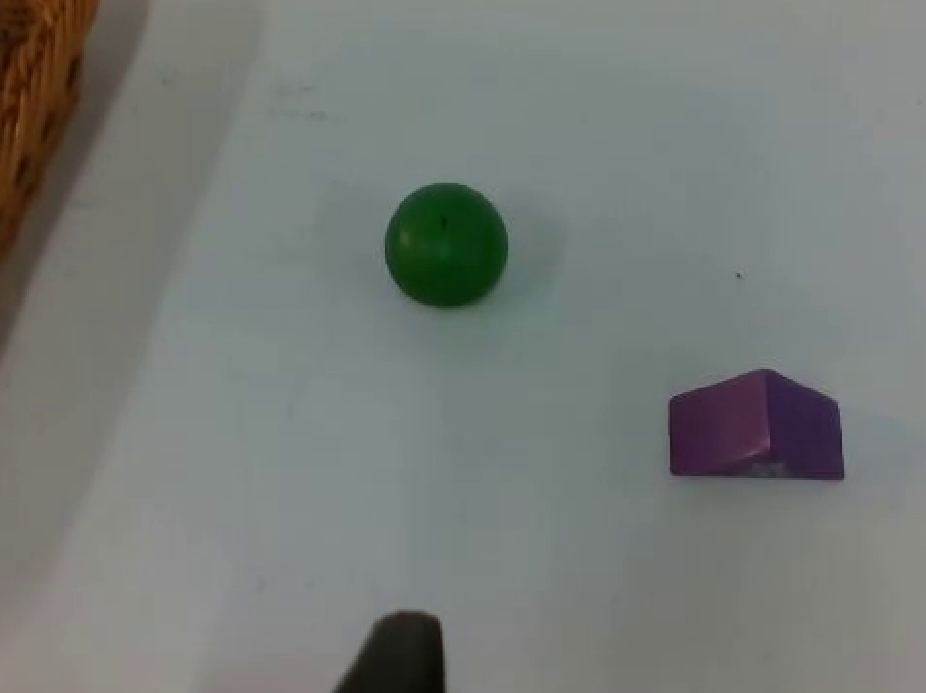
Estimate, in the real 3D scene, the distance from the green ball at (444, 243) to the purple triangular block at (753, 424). About 122 millimetres.
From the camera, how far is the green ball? About 414 millimetres.
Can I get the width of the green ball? About 44 millimetres.
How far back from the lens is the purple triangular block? About 389 millimetres.
